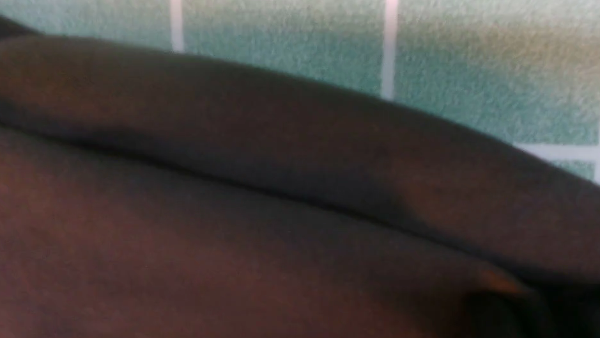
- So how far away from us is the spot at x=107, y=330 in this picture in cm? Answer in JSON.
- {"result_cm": 13.8}
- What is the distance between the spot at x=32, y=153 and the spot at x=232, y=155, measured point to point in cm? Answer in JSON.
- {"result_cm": 4.3}
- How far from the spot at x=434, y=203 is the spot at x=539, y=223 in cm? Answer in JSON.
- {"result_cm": 2.2}
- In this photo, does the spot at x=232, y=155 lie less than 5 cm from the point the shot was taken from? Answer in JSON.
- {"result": false}
